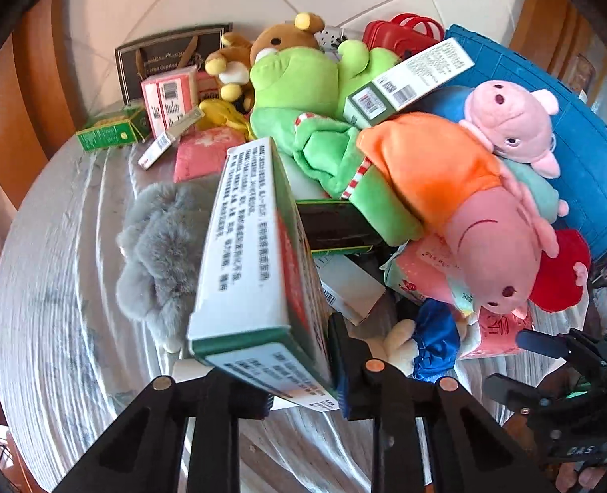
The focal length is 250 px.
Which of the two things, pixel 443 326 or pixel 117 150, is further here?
pixel 117 150

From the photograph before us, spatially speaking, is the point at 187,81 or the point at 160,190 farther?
the point at 187,81

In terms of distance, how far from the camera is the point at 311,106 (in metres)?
0.22

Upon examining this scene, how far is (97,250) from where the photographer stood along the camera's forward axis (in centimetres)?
20.8

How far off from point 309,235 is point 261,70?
0.17 metres

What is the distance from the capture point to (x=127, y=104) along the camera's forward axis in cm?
40.8

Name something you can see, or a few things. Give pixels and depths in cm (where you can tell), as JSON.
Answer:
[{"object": "blue crate", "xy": [584, 154]}, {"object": "green frog", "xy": [312, 118], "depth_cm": 19.5}, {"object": "grey furry toy", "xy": [164, 250], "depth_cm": 15.1}, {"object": "long white box", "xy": [408, 82], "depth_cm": 15.5}, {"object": "dark bottle box", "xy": [336, 226], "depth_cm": 18.9}]

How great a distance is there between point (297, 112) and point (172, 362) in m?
0.24

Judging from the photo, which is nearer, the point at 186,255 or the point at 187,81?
the point at 186,255

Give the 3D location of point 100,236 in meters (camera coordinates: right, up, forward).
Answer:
(-0.241, 0.015, 0.219)

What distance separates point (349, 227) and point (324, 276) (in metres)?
0.05

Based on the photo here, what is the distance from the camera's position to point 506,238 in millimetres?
101

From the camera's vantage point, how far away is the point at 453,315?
0.531 ft

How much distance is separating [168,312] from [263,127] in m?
0.19

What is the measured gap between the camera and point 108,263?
20.4 cm

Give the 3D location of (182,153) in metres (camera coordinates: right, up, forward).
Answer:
(-0.137, 0.108, 0.243)

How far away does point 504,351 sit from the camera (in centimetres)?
16.2

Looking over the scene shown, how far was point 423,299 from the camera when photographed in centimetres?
18.5
